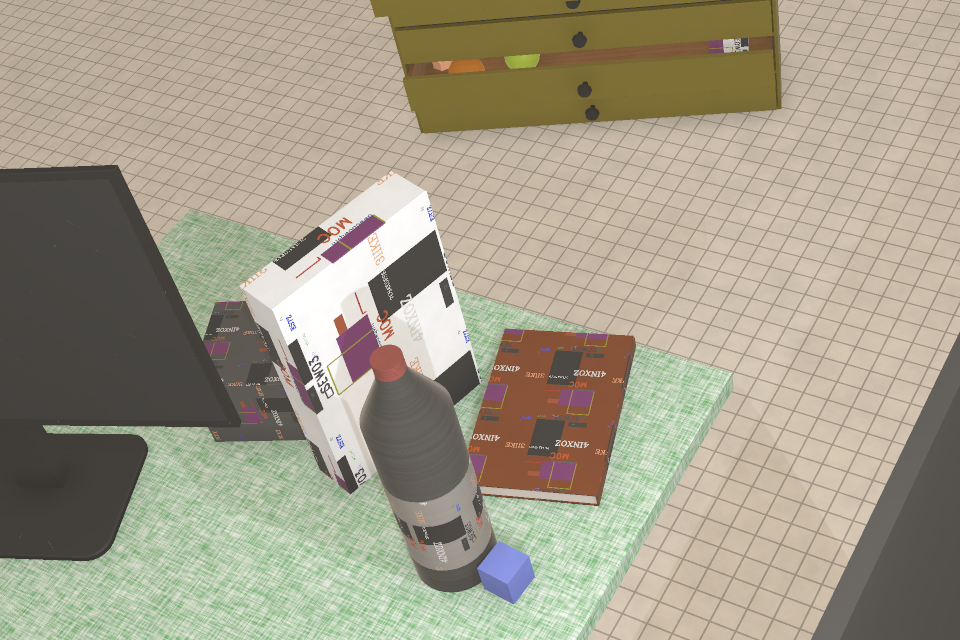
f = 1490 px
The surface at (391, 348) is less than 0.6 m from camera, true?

no

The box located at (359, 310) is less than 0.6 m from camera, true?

no

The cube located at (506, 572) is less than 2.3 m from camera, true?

yes

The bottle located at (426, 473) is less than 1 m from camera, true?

no

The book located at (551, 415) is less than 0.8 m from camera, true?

no

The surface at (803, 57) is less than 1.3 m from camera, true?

no

